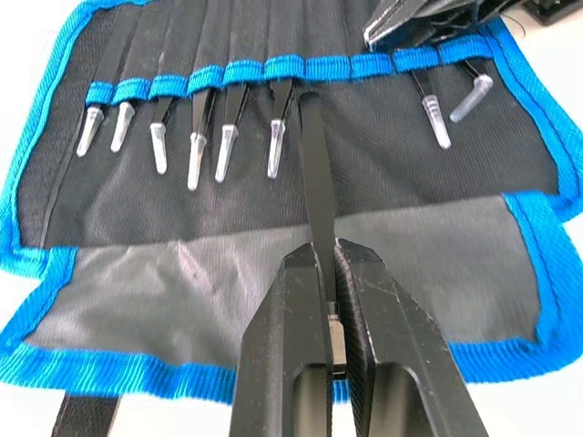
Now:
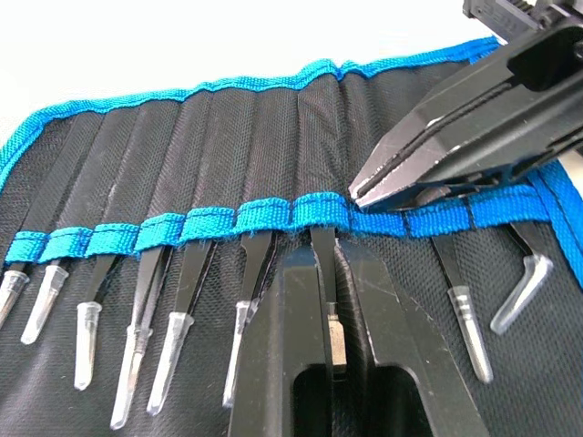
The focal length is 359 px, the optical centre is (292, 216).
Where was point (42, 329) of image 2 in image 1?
[123, 141]
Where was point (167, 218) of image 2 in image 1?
[210, 68]
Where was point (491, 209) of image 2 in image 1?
[453, 52]
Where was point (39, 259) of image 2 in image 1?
[111, 102]
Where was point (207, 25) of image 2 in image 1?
out of view
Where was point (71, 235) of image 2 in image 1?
[135, 83]
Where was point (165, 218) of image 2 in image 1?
[209, 69]
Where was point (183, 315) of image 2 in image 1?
[232, 127]
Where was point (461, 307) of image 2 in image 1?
[430, 108]
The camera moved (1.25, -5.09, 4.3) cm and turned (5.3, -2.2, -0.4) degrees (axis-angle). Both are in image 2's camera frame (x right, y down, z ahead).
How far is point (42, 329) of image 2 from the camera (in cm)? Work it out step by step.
In image 1: (123, 141)
Lens distortion: small
Corrected for the turn = (123, 141) rotated by (-5.3, 2.2, 0.4) degrees = (142, 175)
Shift in y = 175 − 329 = -154 px
Pixels from centre = 175 − 216 = -41 px
Depth = (focal length × move down − pixels from centre × move ahead) / shift = (359 × (-5.09) − (-41) × 4.3) / (-154) = (-1827.31 − (-176.3)) / (-154) = -1651.01 / (-154) = 10.7 cm
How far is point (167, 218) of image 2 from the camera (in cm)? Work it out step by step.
In image 1: (210, 68)
Lens distortion: small
Corrected for the turn = (210, 68) rotated by (-5.3, 2.2, 0.4) degrees = (228, 106)
Shift in y = 106 − 218 = -112 px
Pixels from centre = 106 − 216 = -110 px
Depth = (focal length × move down − pixels from centre × move ahead) / shift = (359 × (-5.09) − (-110) × 4.3) / (-112) = (-1827.31 − (-473)) / (-112) = -1354.31 / (-112) = 12.1 cm
